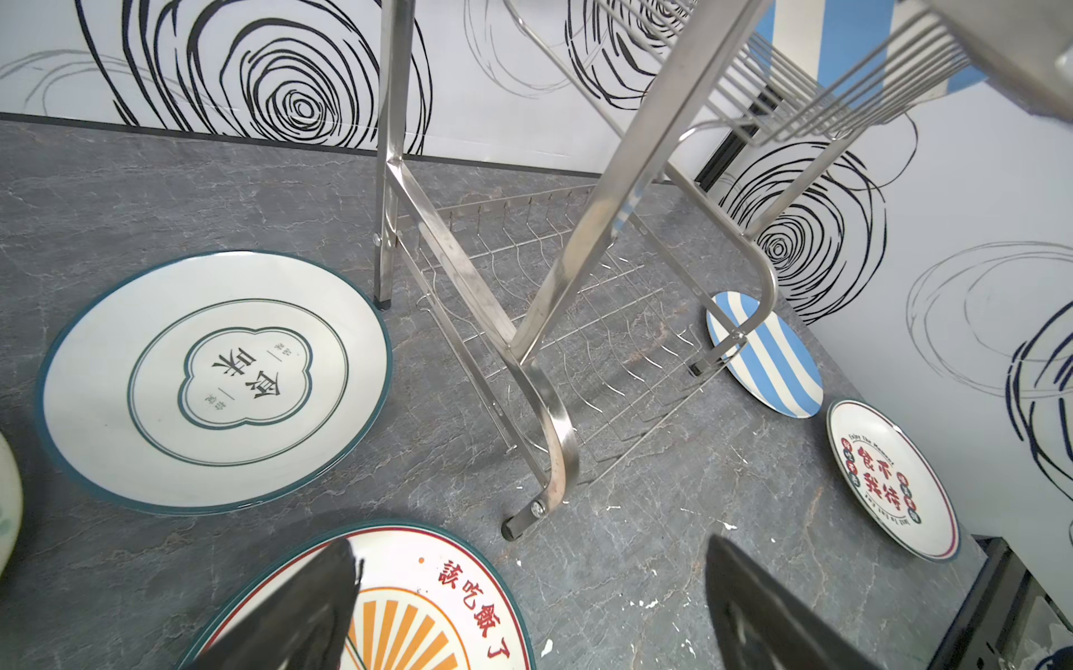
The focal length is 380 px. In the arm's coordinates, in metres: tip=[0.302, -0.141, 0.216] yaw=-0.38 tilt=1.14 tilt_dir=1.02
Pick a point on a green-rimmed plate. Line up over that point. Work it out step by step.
Green-rimmed plate: at (437, 617)
Going straight down, the gripper lands at: (419, 610)
Offset right in the picture ≈ 0.013 m
Offset up in the picture ≈ -0.003 m
Picture right, in the arm's axes = (cos(yaw), sin(yaw)) = (cos(-0.38), sin(-0.38)) = (0.929, -0.371)
Picture up, in the arm's axes = (-sin(yaw), cos(yaw)) = (0.371, 0.929)
Move = offset right * picture right + offset up * picture up = 0.013 * (0.929, -0.371) + (-0.003) * (0.371, 0.929) = (0.011, -0.008) m
Goal = tip + move = (0.302, -0.141) + (0.011, -0.008) = (0.313, -0.149) m
Distance to move = sqrt(0.011^2 + (-0.008)^2) = 0.014 m
Lined up to begin with (within 0.02 m)? 0.014 < 0.02, so yes
